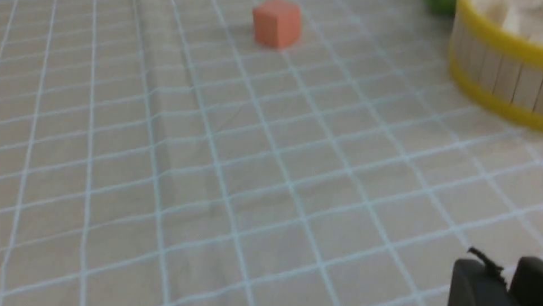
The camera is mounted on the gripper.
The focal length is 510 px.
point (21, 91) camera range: 50.6 centimeters
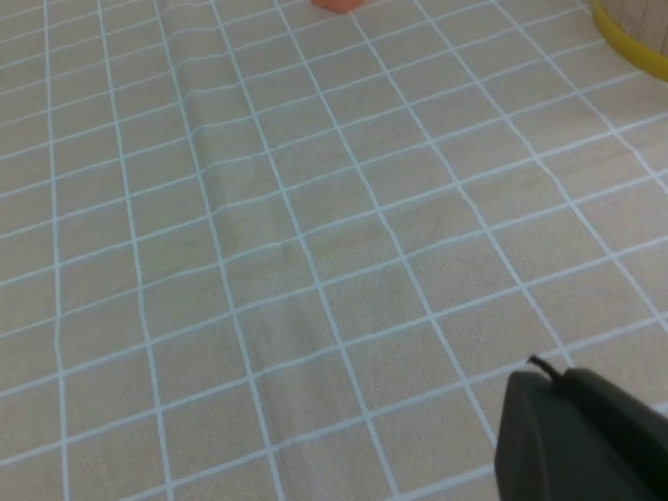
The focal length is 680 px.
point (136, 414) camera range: 33.3 centimeters
